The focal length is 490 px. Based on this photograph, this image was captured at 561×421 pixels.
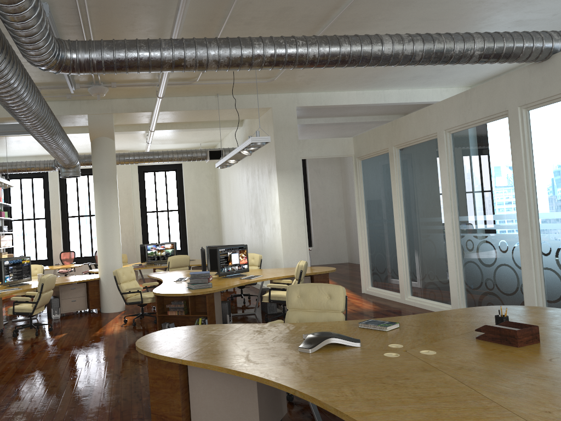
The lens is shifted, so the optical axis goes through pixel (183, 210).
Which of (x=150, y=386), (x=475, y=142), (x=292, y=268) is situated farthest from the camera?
(x=292, y=268)

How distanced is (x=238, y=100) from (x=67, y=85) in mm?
3616

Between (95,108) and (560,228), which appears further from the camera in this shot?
(95,108)

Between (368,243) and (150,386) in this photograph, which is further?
(368,243)

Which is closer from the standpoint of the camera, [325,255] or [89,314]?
[89,314]

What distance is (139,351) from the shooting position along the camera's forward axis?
393 cm

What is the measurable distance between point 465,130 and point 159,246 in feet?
25.8

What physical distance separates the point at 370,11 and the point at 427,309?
502cm

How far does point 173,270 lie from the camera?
10.8 meters

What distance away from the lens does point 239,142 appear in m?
13.6

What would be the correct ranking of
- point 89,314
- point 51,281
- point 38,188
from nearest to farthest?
point 51,281 < point 89,314 < point 38,188

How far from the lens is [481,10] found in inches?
268

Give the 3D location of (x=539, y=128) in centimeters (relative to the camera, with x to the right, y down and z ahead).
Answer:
(439, -101, 599)

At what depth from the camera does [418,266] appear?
28.4 ft

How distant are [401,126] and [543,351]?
6.36 metres

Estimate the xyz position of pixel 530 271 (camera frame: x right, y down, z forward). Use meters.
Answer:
(4.40, 0.77, 6.16)

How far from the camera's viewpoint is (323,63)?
17.6 ft

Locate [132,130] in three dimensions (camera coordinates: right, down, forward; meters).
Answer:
(-1.35, -2.10, 12.79)

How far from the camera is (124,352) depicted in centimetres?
678

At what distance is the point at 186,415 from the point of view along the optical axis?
12.6 feet

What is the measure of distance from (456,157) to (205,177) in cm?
1035

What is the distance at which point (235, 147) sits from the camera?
43.7 ft

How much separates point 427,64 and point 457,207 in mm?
2955
